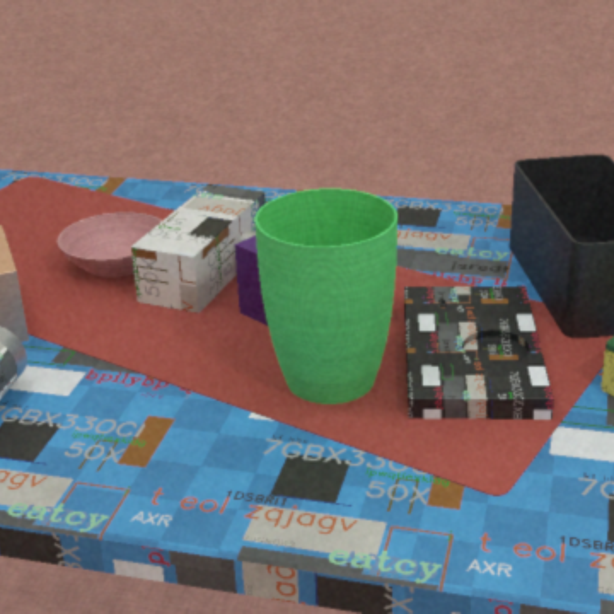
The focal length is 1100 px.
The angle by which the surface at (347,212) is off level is 89 degrees.
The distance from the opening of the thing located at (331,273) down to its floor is 12 cm.
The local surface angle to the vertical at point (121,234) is 42 degrees.
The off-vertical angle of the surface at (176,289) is 0 degrees.
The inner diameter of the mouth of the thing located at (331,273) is 9 cm.
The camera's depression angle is 29 degrees.
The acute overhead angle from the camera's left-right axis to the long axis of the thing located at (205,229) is 68 degrees.
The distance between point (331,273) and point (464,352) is 14 cm.
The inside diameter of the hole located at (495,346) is 5 cm.
